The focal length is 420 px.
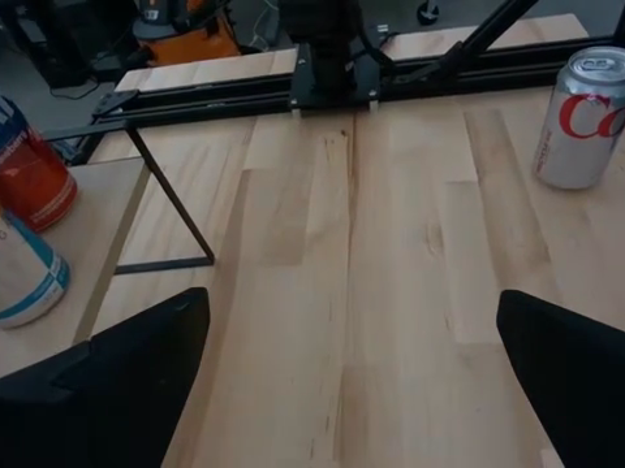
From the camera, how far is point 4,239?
21.8cm

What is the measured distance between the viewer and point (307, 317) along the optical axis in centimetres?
38.5

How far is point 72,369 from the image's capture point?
0.208 ft

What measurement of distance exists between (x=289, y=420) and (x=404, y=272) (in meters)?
0.17

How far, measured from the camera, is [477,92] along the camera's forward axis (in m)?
0.56

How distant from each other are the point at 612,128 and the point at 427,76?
0.835ft

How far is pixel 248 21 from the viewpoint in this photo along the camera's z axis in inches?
93.85

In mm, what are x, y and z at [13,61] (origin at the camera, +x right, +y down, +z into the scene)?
(-2221, -1283, 3151)

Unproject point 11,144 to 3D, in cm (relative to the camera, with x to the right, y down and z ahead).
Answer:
(-18.5, -5.5, 26.0)

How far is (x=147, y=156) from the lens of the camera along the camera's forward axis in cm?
33.5

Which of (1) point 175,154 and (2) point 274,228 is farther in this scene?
(1) point 175,154

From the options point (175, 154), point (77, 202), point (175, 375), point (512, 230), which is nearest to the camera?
point (175, 375)

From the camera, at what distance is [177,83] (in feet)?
2.31

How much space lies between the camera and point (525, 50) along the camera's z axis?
562 mm

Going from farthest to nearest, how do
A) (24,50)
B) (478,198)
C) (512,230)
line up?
(24,50) → (478,198) → (512,230)

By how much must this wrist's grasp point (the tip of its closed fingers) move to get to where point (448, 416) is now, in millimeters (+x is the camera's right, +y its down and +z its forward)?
(89, 116, 200)

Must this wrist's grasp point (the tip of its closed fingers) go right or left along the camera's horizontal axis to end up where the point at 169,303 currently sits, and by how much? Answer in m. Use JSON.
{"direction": "left", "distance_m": 0.044}

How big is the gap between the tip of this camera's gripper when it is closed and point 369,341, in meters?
0.26

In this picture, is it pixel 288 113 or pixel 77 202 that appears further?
pixel 288 113

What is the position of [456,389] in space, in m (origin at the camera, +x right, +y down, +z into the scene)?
(0.111, 0.120, 0.321)

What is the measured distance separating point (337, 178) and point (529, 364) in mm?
416

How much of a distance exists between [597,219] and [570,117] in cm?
10.5

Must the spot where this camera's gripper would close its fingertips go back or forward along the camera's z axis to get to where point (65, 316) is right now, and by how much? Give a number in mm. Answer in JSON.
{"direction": "forward", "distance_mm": 138}

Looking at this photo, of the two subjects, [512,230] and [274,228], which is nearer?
[512,230]

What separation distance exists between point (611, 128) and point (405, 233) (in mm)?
199

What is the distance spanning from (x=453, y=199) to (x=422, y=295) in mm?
125

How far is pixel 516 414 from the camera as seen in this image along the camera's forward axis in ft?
0.99
